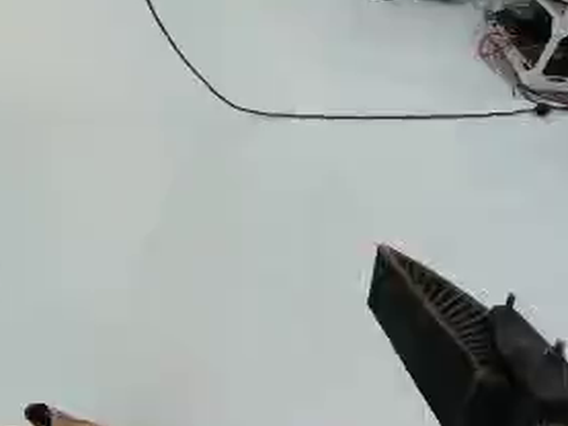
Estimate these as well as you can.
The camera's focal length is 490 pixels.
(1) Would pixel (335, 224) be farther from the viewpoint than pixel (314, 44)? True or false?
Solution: False
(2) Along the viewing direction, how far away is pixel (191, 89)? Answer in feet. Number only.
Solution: 5.5
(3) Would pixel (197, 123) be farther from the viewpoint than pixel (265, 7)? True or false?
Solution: False
